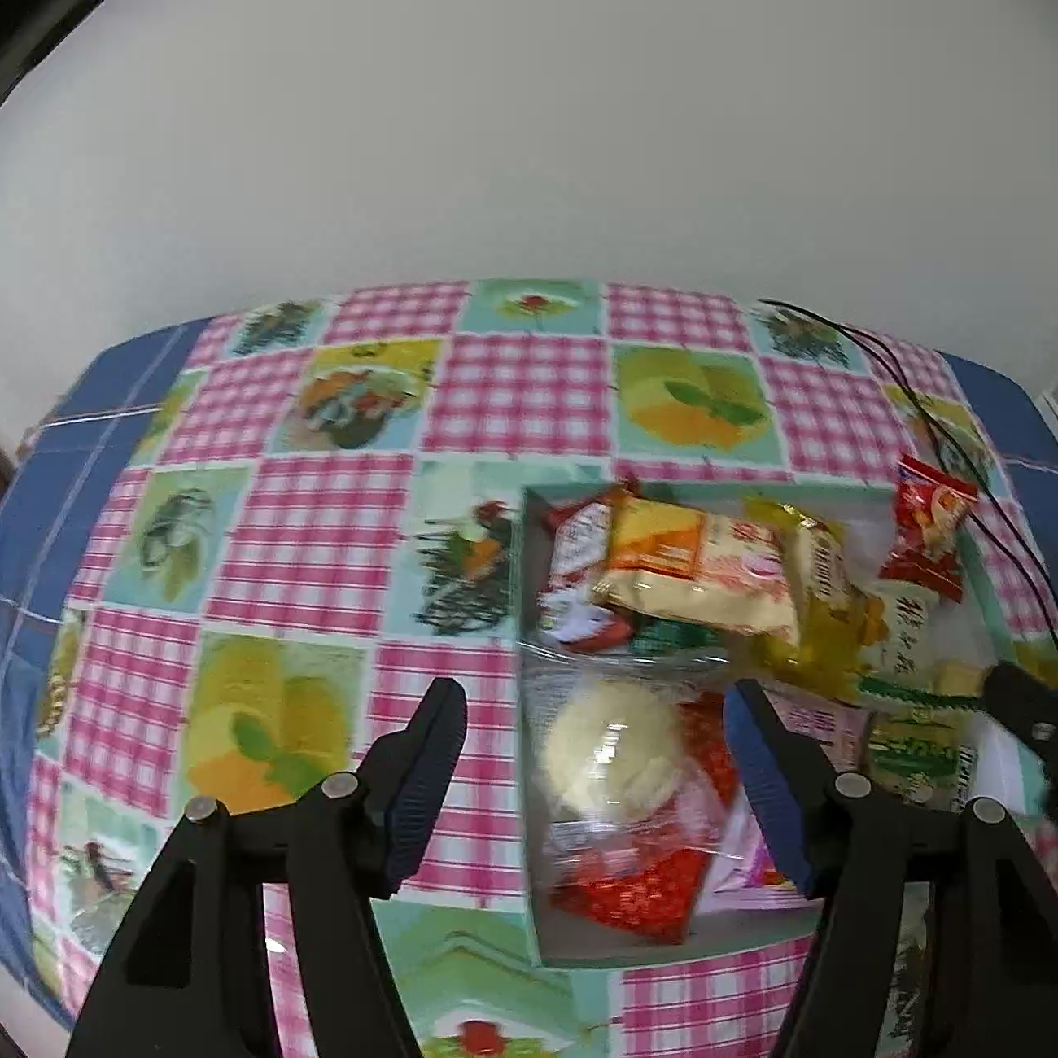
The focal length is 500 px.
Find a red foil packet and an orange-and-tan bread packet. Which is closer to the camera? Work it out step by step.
Red foil packet: pixel (930, 504), depth ≈ 25.1 cm
Orange-and-tan bread packet: pixel (682, 563), depth ≈ 19.5 cm
Comparison: 19.5 < 25.1
Closer: orange-and-tan bread packet
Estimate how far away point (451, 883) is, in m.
0.182
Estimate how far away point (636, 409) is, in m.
0.324
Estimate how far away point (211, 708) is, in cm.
20.7
